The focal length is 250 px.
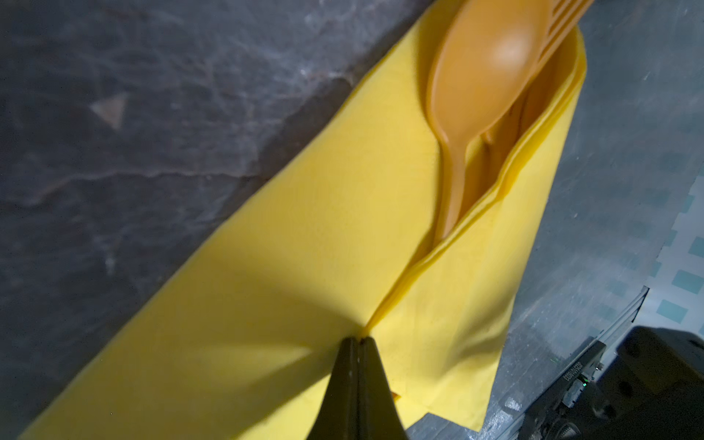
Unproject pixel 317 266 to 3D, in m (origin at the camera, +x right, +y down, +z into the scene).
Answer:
(-0.012, 0.015, 0.074)

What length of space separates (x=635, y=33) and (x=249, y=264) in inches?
8.81

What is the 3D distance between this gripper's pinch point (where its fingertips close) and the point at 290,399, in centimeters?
2.6

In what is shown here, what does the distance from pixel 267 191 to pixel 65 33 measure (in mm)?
40

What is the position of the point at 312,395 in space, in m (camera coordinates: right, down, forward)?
(-0.016, 0.064, 0.091)

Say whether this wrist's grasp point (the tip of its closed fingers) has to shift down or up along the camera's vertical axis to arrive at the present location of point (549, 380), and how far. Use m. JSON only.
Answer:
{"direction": "down", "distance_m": 0.134}

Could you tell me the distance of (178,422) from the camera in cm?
6.9

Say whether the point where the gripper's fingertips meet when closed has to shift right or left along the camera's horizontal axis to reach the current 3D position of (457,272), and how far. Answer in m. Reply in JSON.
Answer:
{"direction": "right", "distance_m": 0.039}

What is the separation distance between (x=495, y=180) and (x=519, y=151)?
12 millimetres

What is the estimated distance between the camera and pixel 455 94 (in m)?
0.07

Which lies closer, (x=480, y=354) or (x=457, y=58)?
(x=457, y=58)

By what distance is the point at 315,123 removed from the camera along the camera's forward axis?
0.06 meters

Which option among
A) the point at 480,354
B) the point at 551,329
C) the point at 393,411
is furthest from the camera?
the point at 551,329

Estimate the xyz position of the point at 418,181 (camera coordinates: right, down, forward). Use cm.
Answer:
(2.0, -1.0, 8.0)

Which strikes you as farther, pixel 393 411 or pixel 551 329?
pixel 551 329

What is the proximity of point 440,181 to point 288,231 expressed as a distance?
0.171 feet

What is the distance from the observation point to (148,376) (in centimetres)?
6.2

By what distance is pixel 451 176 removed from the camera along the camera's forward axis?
0.267 ft

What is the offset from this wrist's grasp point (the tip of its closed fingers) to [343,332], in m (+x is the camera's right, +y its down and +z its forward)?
(-0.004, -0.011, -0.006)

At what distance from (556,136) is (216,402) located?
5.47 inches

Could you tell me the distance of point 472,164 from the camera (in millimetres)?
86

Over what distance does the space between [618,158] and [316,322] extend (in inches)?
9.51

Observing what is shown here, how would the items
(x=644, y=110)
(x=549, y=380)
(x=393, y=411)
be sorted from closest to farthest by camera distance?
(x=393, y=411)
(x=644, y=110)
(x=549, y=380)

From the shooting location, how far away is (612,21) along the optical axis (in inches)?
4.76

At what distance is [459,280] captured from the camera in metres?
0.10

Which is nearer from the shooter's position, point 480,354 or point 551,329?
point 480,354

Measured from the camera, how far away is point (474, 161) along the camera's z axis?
86 mm
